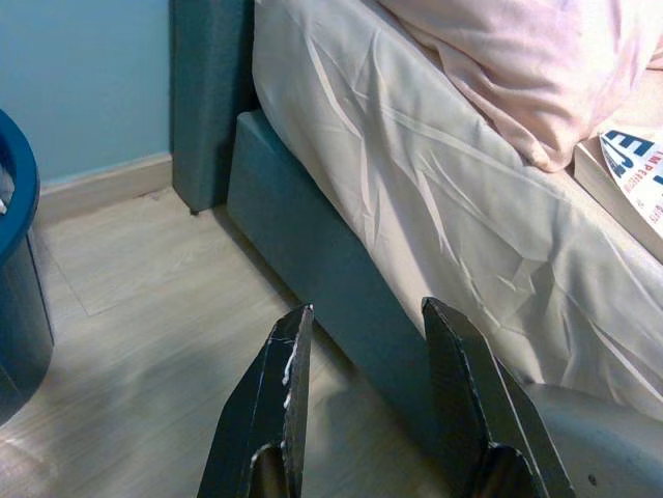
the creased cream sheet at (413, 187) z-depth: 0.38 m
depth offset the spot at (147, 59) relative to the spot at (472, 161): 0.22 m
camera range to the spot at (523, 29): 0.31 m
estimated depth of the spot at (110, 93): 0.55 m
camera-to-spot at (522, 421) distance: 0.07 m
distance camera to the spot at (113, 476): 0.47 m
